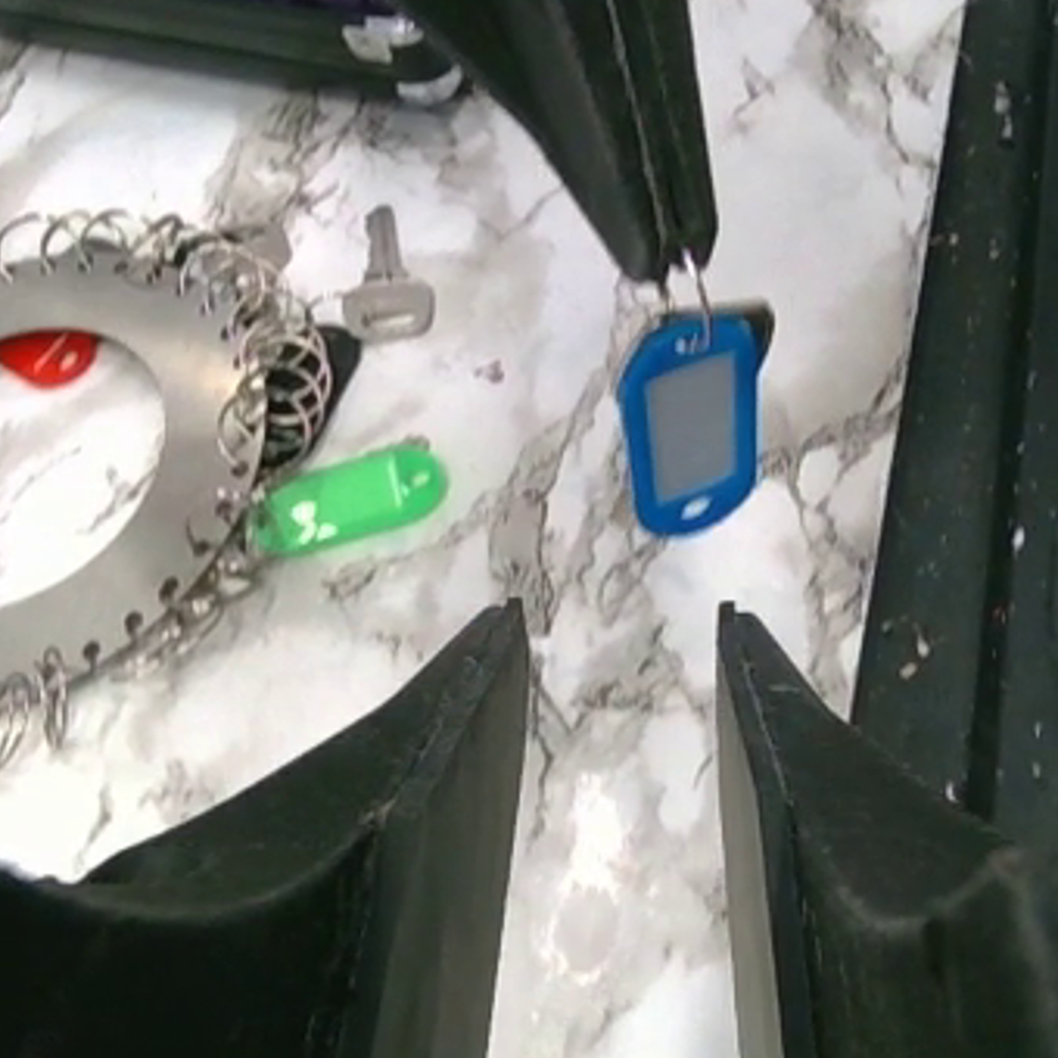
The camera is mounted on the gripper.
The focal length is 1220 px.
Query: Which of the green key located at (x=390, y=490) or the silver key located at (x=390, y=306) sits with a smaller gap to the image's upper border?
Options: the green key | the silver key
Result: the silver key
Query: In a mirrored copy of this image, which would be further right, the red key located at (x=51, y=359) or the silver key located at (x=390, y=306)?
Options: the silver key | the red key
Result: the red key
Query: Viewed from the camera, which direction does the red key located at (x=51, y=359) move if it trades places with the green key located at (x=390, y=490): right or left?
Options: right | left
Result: right
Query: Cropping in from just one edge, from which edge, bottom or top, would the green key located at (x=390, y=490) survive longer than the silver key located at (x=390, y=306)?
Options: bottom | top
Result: top
